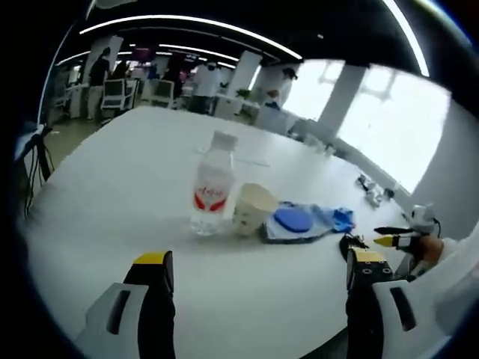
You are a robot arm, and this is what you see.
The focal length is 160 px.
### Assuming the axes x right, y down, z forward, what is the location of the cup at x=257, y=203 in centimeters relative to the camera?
0.3, 3.1, 25.7

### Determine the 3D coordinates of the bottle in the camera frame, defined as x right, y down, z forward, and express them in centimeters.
-5.2, -0.9, 20.0

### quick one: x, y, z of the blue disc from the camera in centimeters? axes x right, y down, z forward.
9.6, 8.6, 36.9

